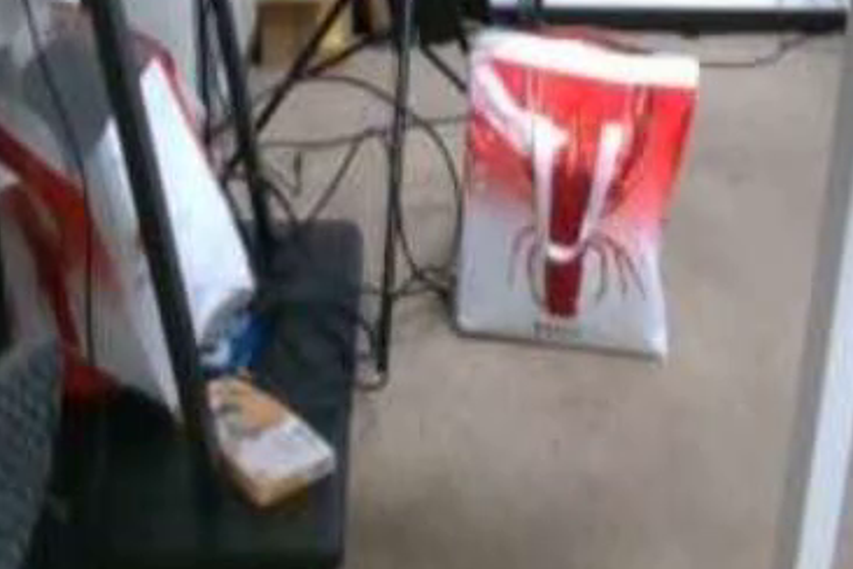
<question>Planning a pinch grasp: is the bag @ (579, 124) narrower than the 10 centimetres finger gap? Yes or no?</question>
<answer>no</answer>
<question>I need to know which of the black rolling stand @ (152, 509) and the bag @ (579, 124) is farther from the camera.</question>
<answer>The more distant is the bag.</answer>
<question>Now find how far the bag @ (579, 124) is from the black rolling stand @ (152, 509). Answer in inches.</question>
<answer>Around 26.4 inches.</answer>
